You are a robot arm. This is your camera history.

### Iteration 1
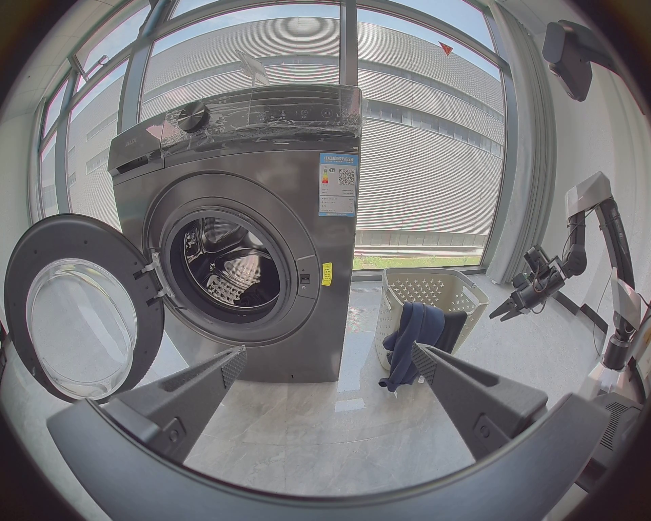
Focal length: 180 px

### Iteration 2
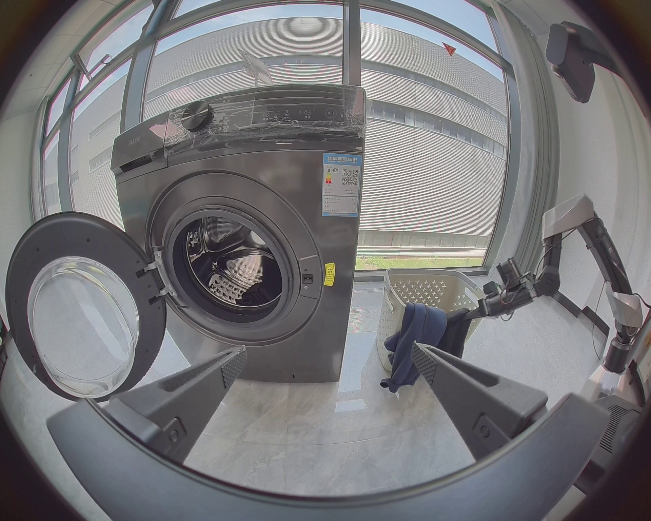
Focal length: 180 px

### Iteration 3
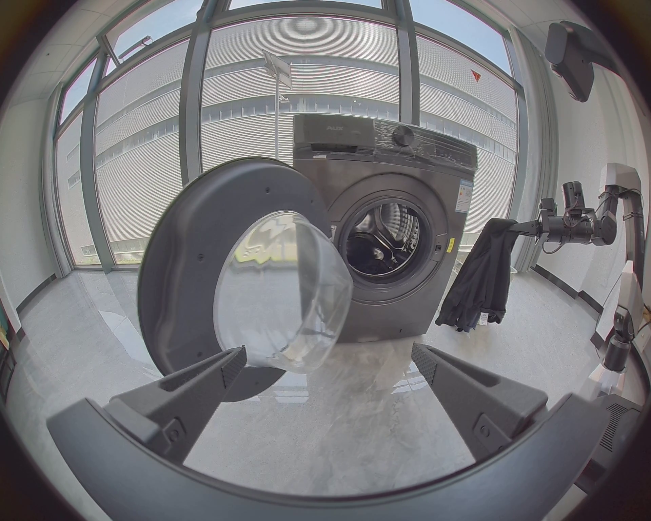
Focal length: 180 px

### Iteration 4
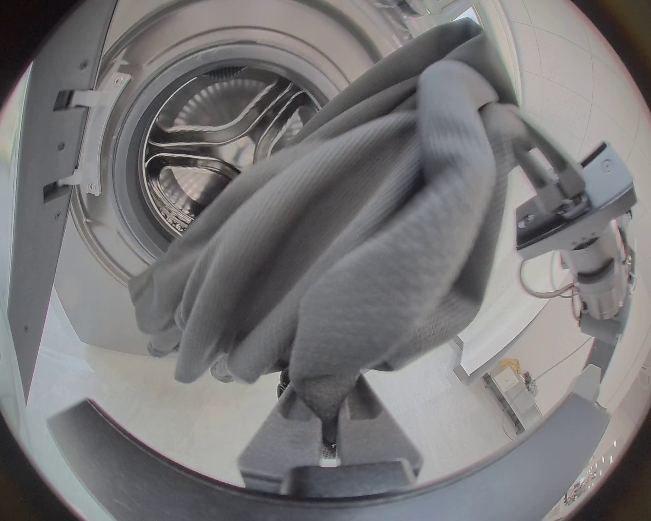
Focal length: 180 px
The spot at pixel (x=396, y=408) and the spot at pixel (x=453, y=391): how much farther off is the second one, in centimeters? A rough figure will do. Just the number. 34
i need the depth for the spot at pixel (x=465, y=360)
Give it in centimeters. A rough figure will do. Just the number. 121
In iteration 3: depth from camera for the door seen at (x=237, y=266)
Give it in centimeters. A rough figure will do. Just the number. 21
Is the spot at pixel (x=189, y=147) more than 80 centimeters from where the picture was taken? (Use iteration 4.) No.
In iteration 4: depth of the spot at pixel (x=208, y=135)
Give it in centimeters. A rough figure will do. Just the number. 31
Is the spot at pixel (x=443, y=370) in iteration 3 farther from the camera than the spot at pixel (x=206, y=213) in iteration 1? No.
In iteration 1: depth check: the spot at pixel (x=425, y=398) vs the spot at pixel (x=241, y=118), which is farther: spot at pixel (x=425, y=398)
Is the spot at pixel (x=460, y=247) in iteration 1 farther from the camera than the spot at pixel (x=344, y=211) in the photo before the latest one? Yes.
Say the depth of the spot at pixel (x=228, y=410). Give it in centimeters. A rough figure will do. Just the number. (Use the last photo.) 32
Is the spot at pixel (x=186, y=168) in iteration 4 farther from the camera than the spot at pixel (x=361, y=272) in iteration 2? No.
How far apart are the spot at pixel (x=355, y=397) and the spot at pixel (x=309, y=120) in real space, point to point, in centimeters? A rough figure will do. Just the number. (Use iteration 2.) 78
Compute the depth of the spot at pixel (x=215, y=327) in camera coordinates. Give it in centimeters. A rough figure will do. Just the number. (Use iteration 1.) 43
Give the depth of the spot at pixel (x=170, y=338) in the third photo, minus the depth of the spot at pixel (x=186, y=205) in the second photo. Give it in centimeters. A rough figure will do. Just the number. -16
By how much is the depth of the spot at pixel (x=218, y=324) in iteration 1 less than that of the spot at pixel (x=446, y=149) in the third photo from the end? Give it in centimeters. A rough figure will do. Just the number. 51
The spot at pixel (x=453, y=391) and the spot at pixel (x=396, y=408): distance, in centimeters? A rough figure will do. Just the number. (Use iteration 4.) 81
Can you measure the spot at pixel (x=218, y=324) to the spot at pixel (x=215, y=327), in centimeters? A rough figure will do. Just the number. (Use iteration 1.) 2
